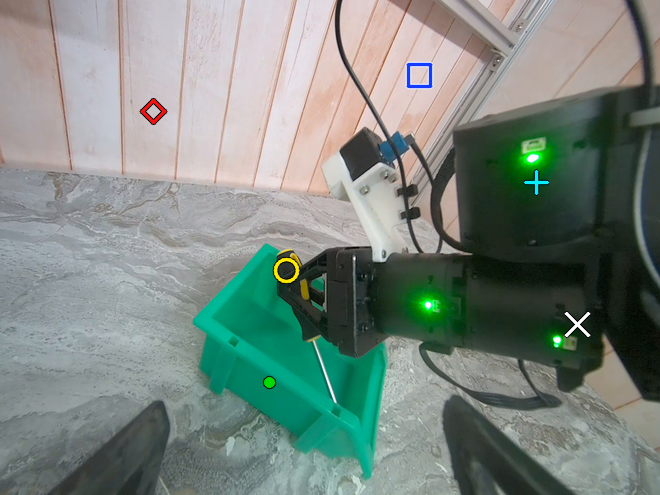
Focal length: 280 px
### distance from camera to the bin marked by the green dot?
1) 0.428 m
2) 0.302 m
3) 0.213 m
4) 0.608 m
3

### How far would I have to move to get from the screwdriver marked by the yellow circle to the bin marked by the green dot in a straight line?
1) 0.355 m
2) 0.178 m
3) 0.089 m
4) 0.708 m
3

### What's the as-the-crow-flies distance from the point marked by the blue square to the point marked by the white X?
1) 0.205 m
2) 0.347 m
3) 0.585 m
3

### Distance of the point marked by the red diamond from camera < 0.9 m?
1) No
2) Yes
2

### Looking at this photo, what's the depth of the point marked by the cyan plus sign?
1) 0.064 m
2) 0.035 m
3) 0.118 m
3

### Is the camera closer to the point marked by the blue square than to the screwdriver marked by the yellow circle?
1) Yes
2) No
2

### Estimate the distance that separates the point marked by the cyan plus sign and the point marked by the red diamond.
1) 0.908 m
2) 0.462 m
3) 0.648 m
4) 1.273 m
2

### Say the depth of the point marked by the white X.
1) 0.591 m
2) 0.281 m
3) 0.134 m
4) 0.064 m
3

